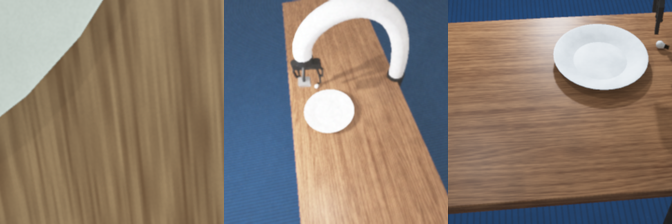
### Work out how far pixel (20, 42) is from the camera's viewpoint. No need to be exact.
128 mm

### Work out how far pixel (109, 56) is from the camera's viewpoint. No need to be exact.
150 mm

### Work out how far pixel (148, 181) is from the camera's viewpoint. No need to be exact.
159 mm

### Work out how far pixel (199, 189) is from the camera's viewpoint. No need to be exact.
161 mm

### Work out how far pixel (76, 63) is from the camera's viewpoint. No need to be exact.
150 mm

